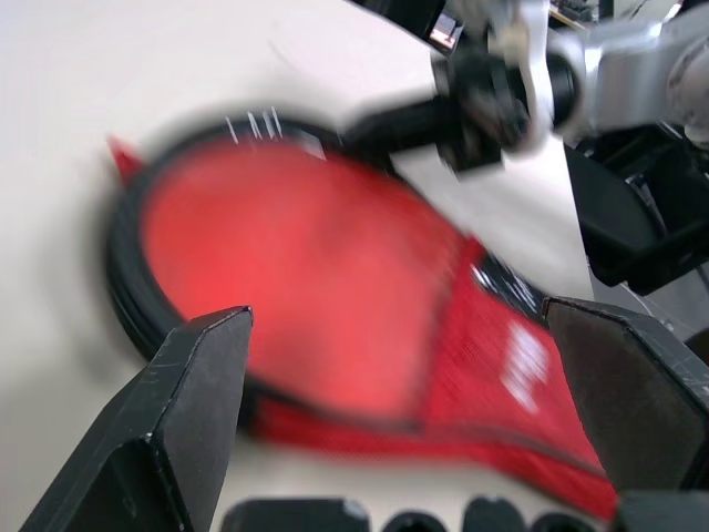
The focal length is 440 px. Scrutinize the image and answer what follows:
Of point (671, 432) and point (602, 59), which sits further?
point (602, 59)

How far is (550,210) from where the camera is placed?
0.378 meters

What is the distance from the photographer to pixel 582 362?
0.292 ft

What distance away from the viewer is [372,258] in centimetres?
21.3

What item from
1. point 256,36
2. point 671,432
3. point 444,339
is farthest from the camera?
point 256,36

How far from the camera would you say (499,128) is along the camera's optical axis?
22.5 cm

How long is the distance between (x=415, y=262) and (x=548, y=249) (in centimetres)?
15.8

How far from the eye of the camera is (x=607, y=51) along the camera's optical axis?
0.230m

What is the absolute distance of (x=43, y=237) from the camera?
0.157m

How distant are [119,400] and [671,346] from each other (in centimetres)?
8.7

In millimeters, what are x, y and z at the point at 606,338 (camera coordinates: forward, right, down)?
(80, 47, 13)

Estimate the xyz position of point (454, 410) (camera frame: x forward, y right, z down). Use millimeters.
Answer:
(175, 40, 57)

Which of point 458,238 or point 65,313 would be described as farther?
point 458,238

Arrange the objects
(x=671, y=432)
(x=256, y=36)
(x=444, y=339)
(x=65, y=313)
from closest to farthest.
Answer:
1. (x=671, y=432)
2. (x=65, y=313)
3. (x=444, y=339)
4. (x=256, y=36)

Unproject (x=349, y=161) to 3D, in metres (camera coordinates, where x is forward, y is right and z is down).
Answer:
(0.254, -0.004, -0.063)

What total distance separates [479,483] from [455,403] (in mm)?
31

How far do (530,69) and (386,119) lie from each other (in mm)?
76

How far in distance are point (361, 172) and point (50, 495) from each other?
0.222 meters

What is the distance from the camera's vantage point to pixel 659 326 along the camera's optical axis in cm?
7.5

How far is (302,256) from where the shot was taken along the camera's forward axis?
19.5cm

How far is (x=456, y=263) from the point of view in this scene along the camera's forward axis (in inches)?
9.38

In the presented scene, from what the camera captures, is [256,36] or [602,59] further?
[256,36]

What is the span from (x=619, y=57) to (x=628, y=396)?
0.230m
